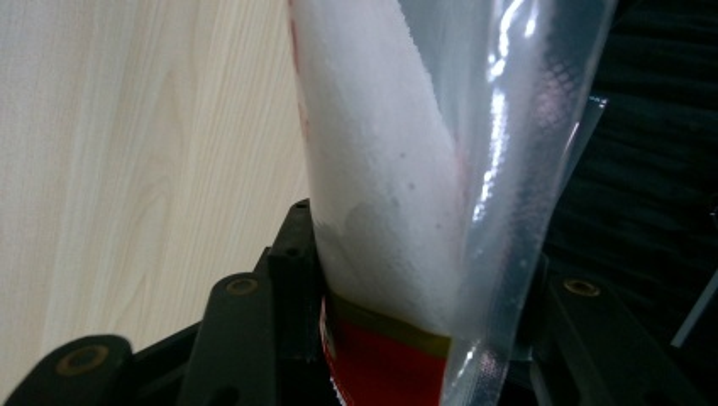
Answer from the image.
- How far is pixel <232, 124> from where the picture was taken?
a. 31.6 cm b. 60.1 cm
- a.
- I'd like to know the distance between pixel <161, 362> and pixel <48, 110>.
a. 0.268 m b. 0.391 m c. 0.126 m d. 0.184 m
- d.
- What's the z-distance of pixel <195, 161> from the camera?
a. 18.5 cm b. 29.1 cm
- b.
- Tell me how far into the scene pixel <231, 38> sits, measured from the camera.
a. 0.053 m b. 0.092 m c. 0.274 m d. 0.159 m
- c.
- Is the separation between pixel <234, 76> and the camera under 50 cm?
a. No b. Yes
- b.
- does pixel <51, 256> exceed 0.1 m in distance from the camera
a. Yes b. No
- a.
